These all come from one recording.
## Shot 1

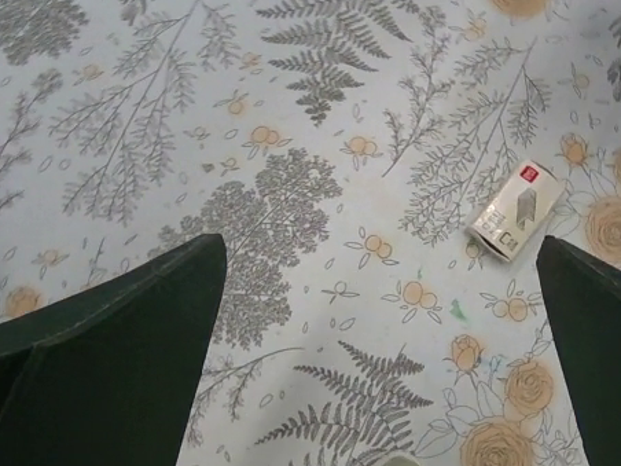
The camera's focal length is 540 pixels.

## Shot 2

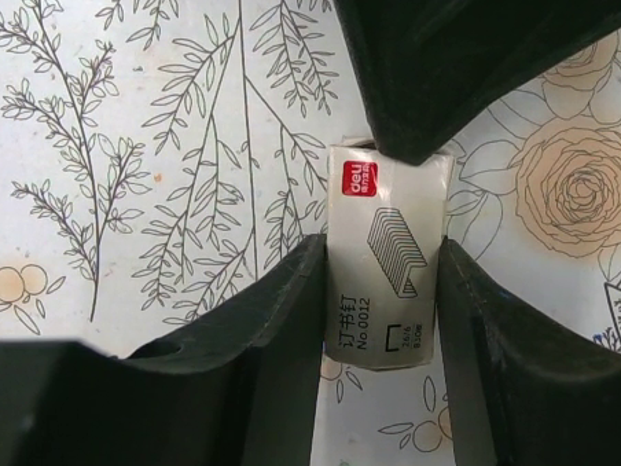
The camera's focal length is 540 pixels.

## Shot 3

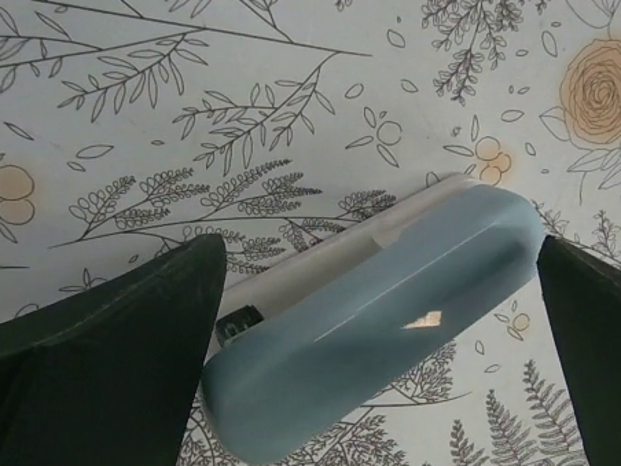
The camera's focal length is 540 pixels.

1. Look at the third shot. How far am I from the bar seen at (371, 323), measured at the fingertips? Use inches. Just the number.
0.9
